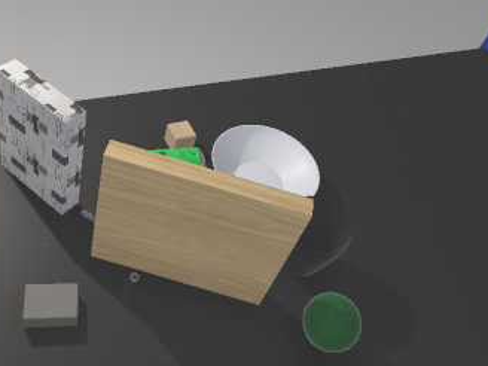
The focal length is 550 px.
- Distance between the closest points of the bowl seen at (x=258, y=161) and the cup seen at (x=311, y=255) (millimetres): 14
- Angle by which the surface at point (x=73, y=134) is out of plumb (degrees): 0
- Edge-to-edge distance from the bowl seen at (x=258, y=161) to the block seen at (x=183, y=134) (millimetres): 32
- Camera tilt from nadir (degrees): 43
